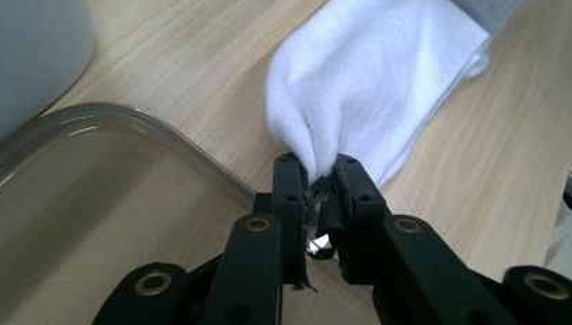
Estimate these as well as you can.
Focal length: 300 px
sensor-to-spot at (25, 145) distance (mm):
105
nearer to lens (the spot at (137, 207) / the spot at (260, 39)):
spot at (137, 207)
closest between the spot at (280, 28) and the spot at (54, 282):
spot at (54, 282)
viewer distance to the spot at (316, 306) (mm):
120
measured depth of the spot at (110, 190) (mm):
111
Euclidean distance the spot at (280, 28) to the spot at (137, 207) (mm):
107
